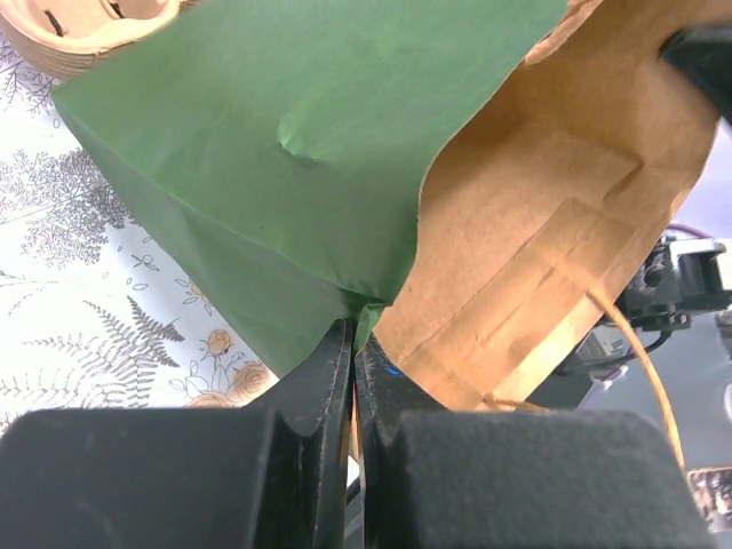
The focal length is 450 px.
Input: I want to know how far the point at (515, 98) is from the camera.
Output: Roughly 24.5 centimetres.
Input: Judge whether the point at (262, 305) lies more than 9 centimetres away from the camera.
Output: Yes.
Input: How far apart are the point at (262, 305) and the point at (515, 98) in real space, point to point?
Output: Roughly 18.0 centimetres.
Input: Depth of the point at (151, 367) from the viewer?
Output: Roughly 31.1 centimetres.
